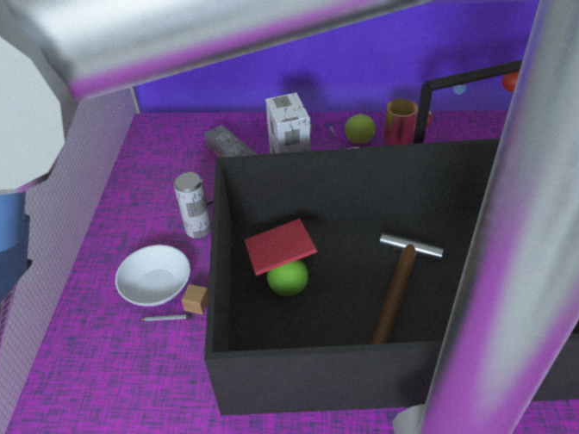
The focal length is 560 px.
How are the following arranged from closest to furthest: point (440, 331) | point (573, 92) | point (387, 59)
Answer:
point (573, 92) < point (440, 331) < point (387, 59)

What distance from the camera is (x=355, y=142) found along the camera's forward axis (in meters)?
1.242

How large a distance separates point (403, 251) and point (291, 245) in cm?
20.8

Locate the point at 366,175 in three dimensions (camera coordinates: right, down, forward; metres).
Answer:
(0.140, -0.076, 1.025)

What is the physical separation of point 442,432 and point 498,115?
0.953 metres

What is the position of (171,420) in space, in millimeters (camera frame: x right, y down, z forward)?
(-178, 308, 833)

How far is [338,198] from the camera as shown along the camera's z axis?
106.5 cm

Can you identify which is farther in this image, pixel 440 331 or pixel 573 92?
pixel 440 331

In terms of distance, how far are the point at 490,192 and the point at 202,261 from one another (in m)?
0.764

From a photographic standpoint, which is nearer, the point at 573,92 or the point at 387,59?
the point at 573,92

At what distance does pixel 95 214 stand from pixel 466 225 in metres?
0.743

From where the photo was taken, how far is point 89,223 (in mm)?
1118

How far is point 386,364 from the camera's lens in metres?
0.742

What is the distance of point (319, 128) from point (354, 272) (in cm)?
42.8

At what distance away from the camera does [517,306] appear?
361mm

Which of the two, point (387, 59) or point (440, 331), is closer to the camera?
point (440, 331)

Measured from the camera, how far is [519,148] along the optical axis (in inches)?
11.70

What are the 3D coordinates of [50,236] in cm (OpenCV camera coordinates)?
(-42.1, 3.4, 95.7)

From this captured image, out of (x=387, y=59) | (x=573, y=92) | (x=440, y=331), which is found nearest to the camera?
(x=573, y=92)

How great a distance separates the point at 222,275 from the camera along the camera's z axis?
894 mm

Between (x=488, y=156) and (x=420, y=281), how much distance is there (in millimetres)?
253

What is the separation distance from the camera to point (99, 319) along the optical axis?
960mm

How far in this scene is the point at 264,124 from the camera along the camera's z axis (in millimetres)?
1326
